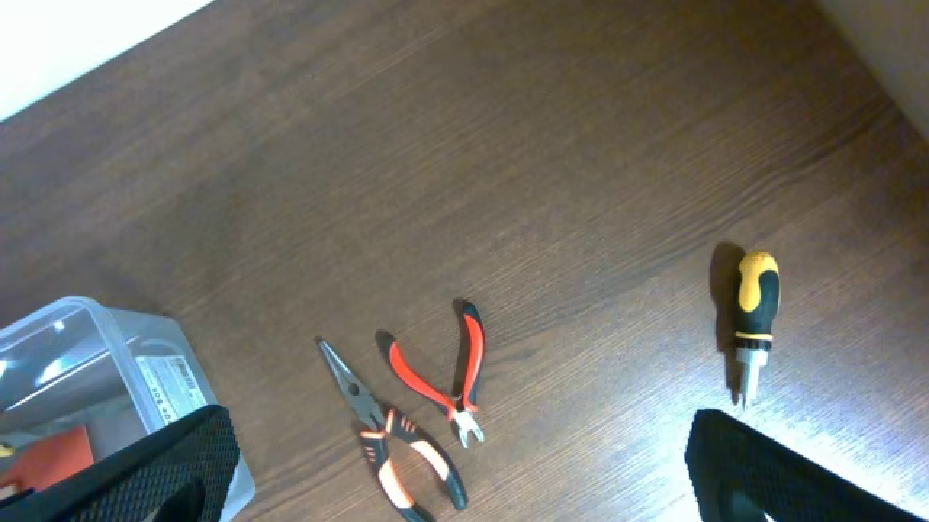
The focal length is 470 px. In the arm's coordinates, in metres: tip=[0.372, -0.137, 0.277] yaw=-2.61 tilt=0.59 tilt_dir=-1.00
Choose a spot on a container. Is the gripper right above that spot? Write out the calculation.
Container: pixel (102, 371)
Spot straight below the gripper: (470, 362)
Gap right in the image ≈ -0.302 m
Gap up in the image ≈ -0.012 m
Image right, in the arm's axes = (cos(yaw), sin(yaw)) = (cos(-2.61), sin(-2.61)) = (-0.862, -0.507)
Image up, in the arm's axes = (-sin(yaw), cos(yaw)) = (0.507, -0.862)
Move = gap right * image right + gap up * image up = -0.302 * (-0.862, -0.507) + (-0.012) * (0.507, -0.862) = (0.254, 0.163) m
Target = tip + move = (0.372, -0.137) + (0.254, 0.163) = (0.626, 0.026) m
Length of the move = sqrt(0.254^2 + 0.163^2) = 0.302 m
Lined up (within 0.02 m)? 0.302 >= 0.02, so no
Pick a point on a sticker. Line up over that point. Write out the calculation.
Sticker: pixel (176, 392)
Spot straight below the gripper: (470, 362)
Gap right in the image ≈ -0.201 m
Gap up in the image ≈ -0.020 m
Image right, in the arm's axes = (cos(yaw), sin(yaw)) = (cos(-2.61), sin(-2.61)) = (-0.862, -0.507)
Image up, in the arm's axes = (-sin(yaw), cos(yaw)) = (0.507, -0.862)
Move = gap right * image right + gap up * image up = -0.201 * (-0.862, -0.507) + (-0.020) * (0.507, -0.862) = (0.163, 0.119) m
Target = tip + move = (0.372, -0.137) + (0.163, 0.119) = (0.535, -0.018) m
Length of the move = sqrt(0.163^2 + 0.119^2) = 0.202 m
Lined up before moving (within 0.02 m)? 0.202 >= 0.02, so no
